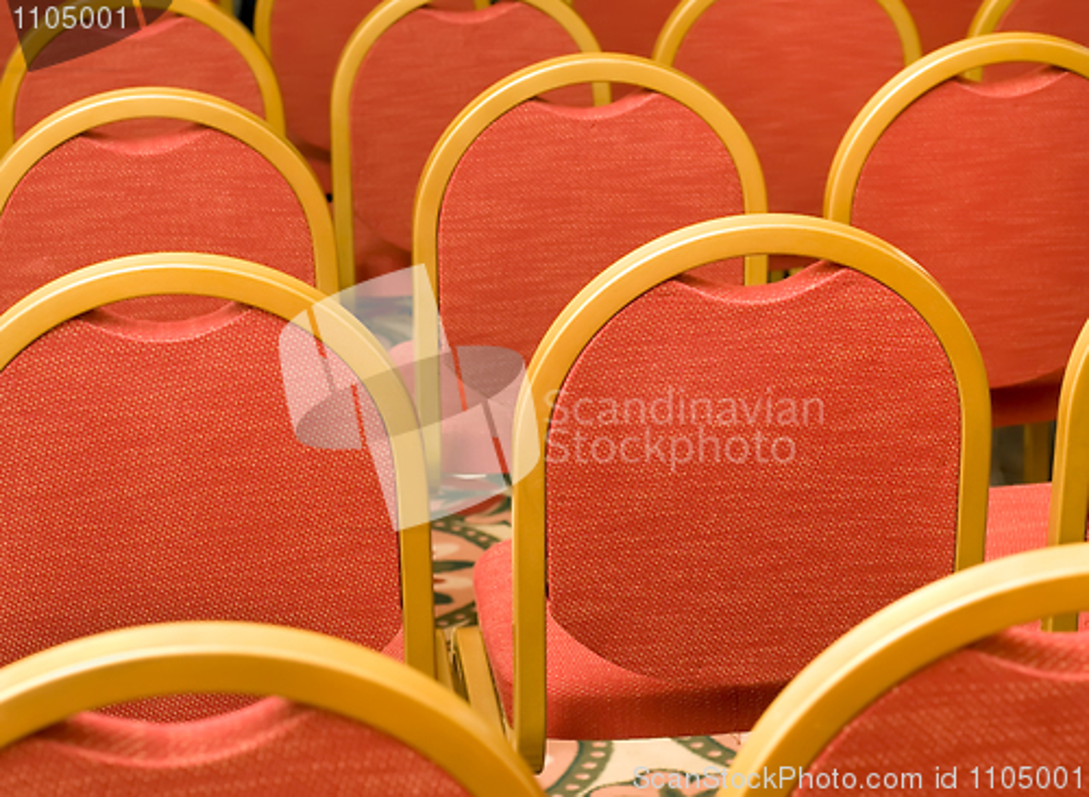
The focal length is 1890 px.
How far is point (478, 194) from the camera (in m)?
2.230
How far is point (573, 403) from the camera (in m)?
1.690
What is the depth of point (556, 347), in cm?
167.0
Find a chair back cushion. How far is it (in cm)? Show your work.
Position in the image: (748, 475)
Edges: (565, 628), (926, 327)
Size in pixels = √((926 − 565)² + (628 − 327)²) = 470 px
True size ≈ 43.0 cm
Distance from the camera = focal length × true size / size in pixels = 1890 × 43.0 / 470 = 172.9 cm
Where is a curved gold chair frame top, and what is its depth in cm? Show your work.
Position in the image: (639, 284)
Edges: (512, 523), (918, 266)
Size in pixels = √((918 − 512)² + (523 − 266)²) = 481 px
True size ≈ 42.5 cm
Distance from the camera = focal length × true size / size in pixels = 1890 × 42.5 / 481 = 167.0 cm
